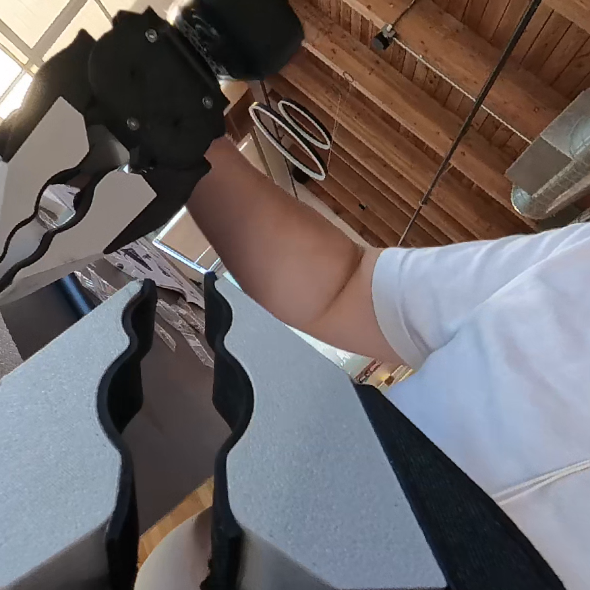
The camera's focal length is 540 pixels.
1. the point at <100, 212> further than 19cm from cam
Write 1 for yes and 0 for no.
1
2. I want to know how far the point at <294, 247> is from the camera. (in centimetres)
42.1cm.
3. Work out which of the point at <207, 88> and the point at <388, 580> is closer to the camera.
The point at <388, 580>.
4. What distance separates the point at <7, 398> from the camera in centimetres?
8.3cm.
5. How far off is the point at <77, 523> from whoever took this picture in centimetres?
6.5cm.
